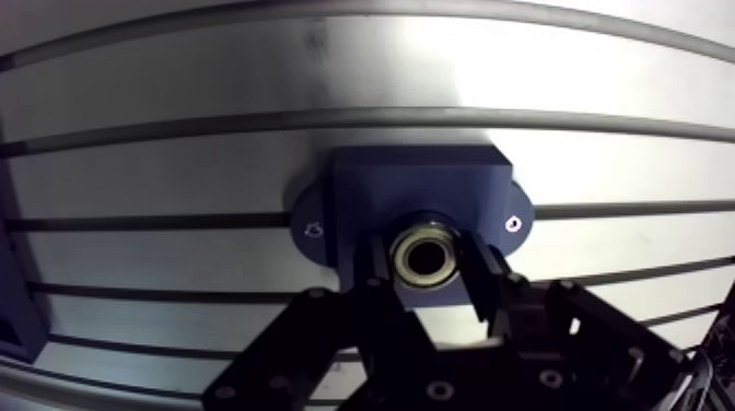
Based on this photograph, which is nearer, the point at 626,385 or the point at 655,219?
the point at 626,385

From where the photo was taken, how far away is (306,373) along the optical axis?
11.4cm

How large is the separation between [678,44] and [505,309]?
7.23 inches

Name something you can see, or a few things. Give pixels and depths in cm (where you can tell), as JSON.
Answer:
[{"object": "housing", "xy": [421, 191], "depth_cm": 17.0}, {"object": "small screw", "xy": [511, 222]}]

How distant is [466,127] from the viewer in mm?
183

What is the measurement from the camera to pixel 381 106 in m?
0.181

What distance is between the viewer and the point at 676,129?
7.27 inches

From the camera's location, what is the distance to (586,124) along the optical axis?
18.5 centimetres

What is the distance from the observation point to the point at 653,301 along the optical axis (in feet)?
0.787

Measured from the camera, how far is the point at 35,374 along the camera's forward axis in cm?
27.8

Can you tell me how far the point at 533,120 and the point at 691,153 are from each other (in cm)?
11.5

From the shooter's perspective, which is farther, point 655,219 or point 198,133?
point 655,219

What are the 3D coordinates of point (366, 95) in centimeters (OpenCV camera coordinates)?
(0.7, -4.9, 17.5)

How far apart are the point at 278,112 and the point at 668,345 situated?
0.176 m

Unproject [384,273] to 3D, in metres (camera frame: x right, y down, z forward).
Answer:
(0.011, 0.022, 0.143)

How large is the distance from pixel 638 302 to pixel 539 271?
0.325 feet

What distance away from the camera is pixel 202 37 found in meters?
0.161

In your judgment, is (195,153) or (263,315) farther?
(263,315)
